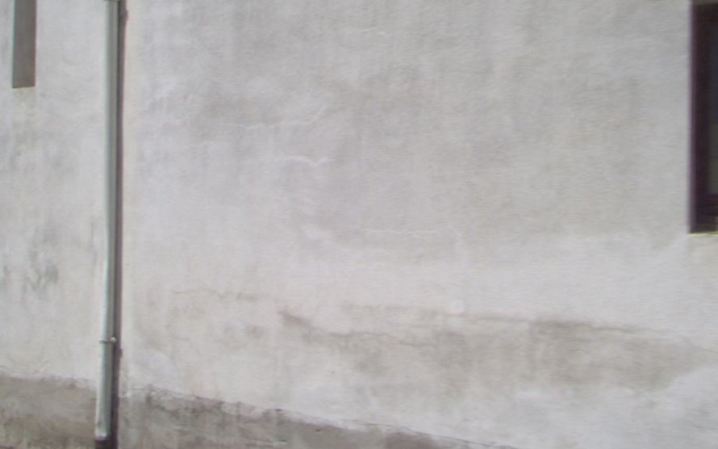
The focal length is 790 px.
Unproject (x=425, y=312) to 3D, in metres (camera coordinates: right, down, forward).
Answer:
(0.30, 0.39, 3.70)

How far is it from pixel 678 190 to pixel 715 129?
317 millimetres

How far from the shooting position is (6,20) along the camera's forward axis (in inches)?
203

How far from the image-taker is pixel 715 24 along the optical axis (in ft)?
10.6

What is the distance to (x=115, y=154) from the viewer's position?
4.62m

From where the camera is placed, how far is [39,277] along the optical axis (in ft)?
16.5

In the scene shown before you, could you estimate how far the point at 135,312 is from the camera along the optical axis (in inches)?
181

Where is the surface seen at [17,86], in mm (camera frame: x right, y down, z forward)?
(-2267, -879, 5143)

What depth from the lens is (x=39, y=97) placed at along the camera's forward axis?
16.5 ft

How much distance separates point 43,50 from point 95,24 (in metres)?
0.47

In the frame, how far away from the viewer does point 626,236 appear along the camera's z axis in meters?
3.26

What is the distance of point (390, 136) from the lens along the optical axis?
12.4ft

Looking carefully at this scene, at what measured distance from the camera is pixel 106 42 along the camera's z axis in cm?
469

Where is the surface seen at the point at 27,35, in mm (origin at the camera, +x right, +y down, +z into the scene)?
(-2239, -1224, 5234)
